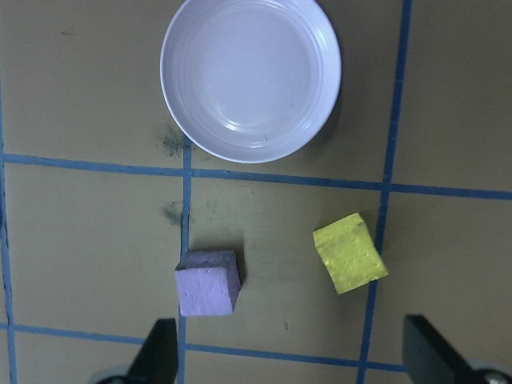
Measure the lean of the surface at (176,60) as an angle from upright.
52 degrees
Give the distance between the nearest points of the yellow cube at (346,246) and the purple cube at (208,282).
0.097 metres
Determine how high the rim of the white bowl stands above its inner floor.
0.023 metres
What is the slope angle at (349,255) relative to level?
1 degree
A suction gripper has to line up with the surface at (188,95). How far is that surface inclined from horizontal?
24 degrees
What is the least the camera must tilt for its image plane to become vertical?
79 degrees
